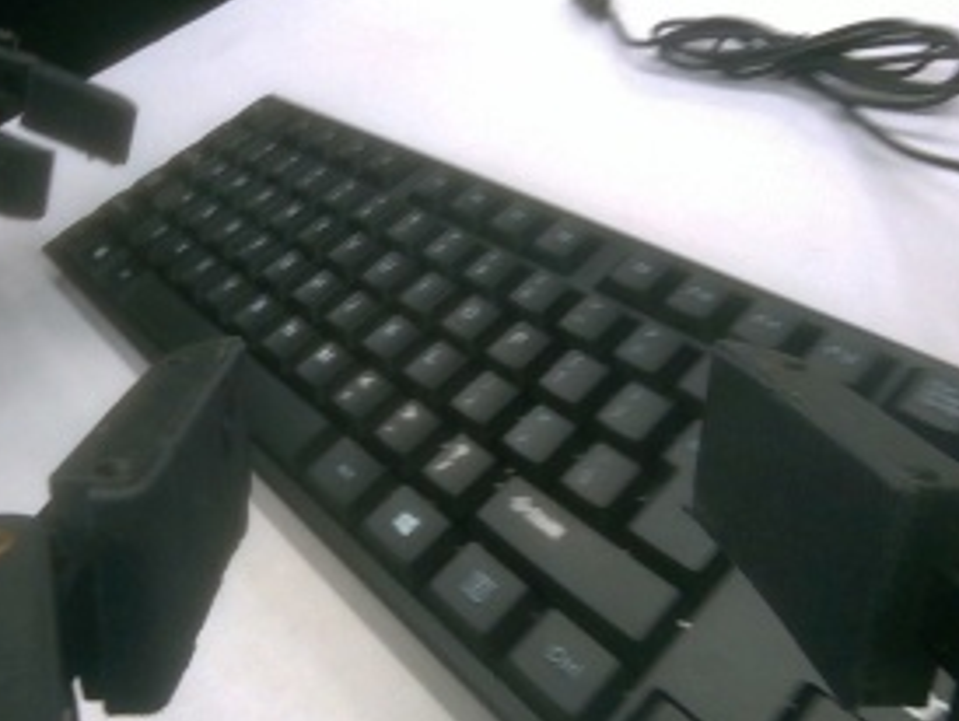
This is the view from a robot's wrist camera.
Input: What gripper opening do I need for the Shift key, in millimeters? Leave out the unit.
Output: 15
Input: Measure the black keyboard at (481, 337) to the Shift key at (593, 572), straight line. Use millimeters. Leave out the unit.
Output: 75
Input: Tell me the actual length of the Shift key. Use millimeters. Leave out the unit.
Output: 44
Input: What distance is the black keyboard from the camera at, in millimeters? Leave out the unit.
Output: 215
